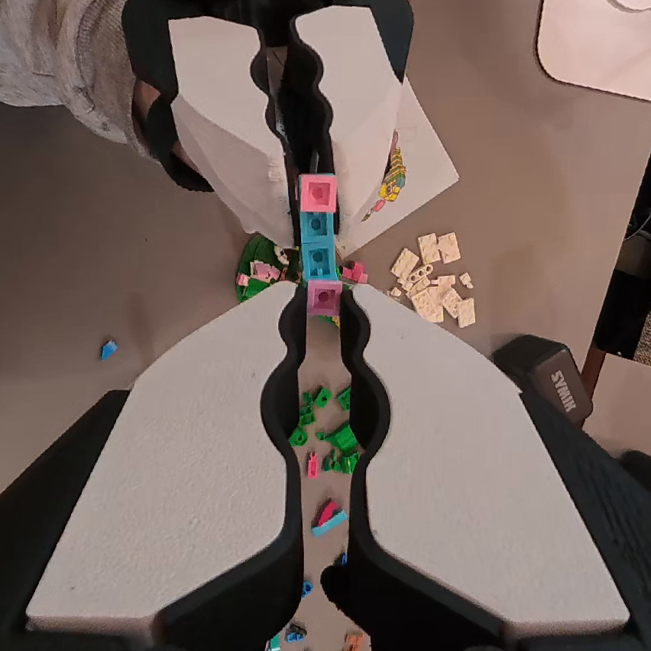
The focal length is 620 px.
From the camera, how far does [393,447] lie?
8.5 centimetres

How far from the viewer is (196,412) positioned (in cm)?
9.1

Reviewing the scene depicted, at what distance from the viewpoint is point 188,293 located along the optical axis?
1.611ft

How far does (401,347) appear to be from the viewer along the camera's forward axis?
0.345ft

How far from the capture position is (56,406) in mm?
477

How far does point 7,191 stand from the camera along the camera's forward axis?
1.468 feet

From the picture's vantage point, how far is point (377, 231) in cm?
52.3

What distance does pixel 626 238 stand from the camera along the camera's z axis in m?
0.640
